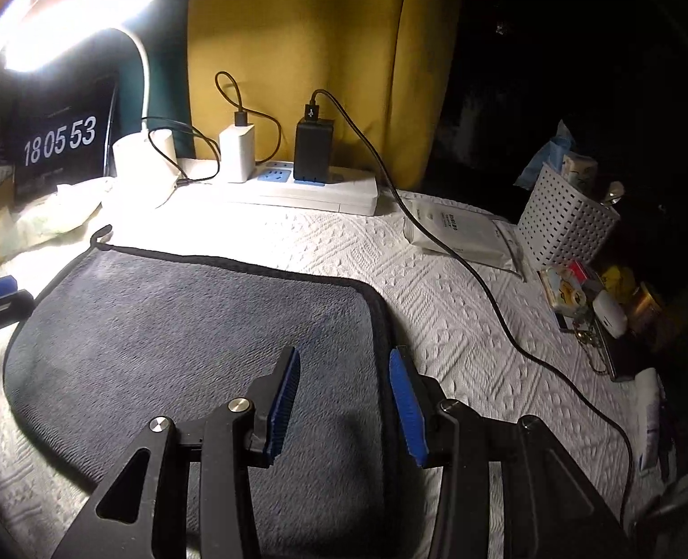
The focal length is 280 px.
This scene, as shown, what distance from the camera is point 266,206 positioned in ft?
0.943

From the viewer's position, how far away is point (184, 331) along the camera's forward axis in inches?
6.27

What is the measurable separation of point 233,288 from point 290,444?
11.9cm

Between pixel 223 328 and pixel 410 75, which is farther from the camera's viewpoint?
pixel 410 75

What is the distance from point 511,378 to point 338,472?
5.86 inches

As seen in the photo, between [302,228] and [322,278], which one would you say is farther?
[302,228]

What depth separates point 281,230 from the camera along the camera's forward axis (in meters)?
0.262

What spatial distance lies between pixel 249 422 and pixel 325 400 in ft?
0.251

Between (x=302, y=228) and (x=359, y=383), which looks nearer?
(x=359, y=383)

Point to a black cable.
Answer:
(493, 300)

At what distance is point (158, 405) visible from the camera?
119mm

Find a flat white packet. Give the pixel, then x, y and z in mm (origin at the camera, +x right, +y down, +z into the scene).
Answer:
[461, 232], at (124, -50, 272)

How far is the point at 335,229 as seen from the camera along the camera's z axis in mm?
274

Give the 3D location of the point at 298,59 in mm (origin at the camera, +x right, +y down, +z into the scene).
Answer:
(-50, -240, 228)

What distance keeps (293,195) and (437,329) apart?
19.9 cm

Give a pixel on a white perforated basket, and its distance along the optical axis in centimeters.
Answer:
(566, 223), 22.9 centimeters

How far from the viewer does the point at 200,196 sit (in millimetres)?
284

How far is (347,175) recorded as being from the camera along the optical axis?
315mm

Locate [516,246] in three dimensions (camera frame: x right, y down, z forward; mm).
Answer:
(220, -42, 303)

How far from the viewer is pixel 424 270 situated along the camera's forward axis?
25.1cm
